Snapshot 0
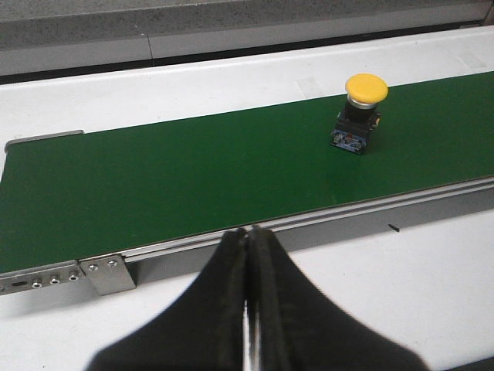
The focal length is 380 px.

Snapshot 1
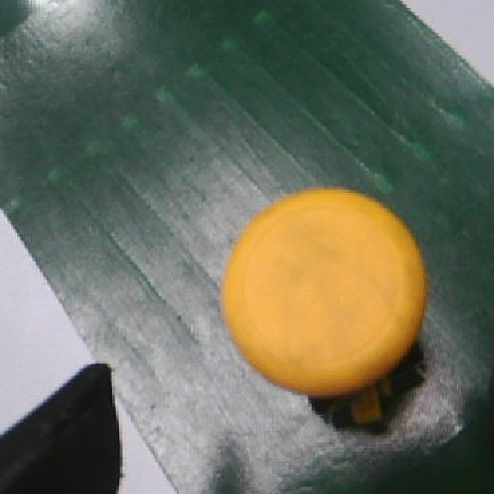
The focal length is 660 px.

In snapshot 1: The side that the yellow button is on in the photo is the right.
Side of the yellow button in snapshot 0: right.
